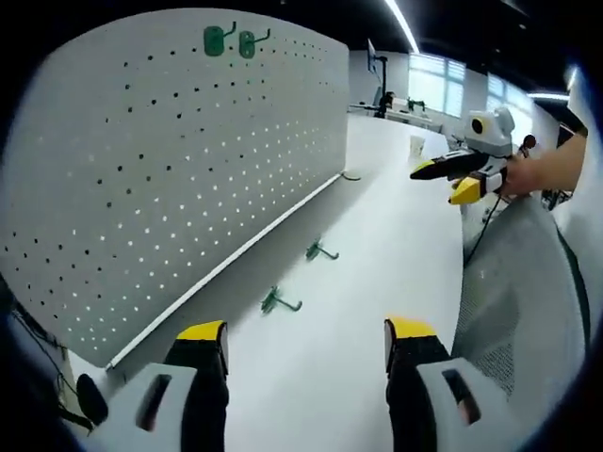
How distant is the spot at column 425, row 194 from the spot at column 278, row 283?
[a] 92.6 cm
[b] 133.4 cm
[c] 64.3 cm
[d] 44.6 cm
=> d
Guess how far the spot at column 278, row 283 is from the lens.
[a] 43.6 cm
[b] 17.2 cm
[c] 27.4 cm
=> c
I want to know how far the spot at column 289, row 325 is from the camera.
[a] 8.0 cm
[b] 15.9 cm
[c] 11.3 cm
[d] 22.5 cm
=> d
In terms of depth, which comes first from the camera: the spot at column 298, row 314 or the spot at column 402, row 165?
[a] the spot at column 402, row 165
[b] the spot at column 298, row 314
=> b
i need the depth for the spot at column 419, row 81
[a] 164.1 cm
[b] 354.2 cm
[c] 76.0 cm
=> b
